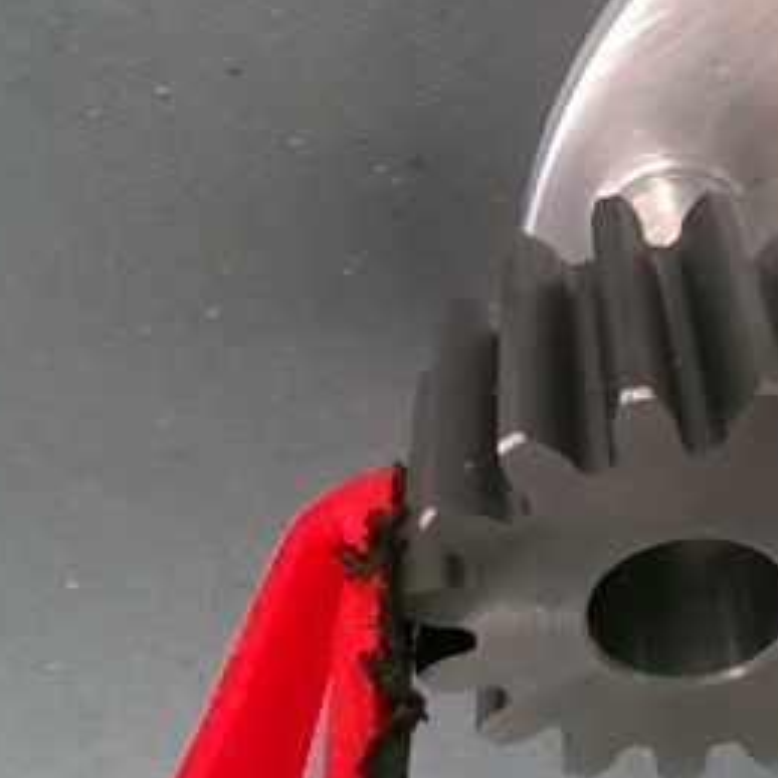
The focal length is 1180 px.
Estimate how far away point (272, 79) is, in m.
0.12
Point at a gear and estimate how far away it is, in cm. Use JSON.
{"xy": [689, 505], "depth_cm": 7.9}
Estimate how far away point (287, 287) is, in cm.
13.6
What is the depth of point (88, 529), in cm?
15.3
